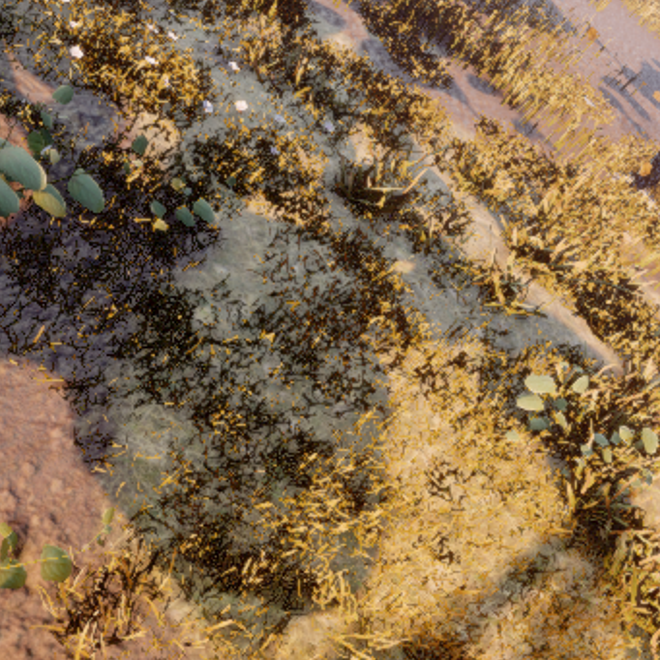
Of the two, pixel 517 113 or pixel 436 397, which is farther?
pixel 517 113

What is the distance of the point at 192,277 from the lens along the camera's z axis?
387 inches

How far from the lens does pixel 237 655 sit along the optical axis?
6.05 meters

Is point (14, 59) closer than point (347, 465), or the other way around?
point (347, 465)

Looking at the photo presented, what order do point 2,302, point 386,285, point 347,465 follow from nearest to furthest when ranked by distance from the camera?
point 2,302 < point 347,465 < point 386,285

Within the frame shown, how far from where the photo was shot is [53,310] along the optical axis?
27.2ft

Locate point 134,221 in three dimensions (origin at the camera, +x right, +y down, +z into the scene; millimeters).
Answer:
(-3063, -1663, 9475)

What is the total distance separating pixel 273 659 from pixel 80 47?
1075 cm

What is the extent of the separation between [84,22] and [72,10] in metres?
0.58

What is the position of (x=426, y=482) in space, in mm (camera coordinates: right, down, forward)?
(1345, 2203, 8888)

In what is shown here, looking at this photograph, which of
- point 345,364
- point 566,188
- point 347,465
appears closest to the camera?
point 347,465

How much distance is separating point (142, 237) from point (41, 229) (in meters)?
1.71

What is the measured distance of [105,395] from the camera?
7.94 m

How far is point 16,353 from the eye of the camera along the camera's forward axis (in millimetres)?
7533

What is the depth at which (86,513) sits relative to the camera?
6926 millimetres

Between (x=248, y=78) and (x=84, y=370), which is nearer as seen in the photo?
(x=84, y=370)

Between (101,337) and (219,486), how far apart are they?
8.73ft

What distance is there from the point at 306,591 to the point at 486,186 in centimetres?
1334

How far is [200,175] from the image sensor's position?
1132cm

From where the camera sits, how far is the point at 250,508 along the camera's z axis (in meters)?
8.00

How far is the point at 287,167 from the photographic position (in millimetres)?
12273

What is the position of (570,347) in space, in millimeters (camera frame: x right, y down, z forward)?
(5123, 419, 13907)

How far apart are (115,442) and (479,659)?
535cm
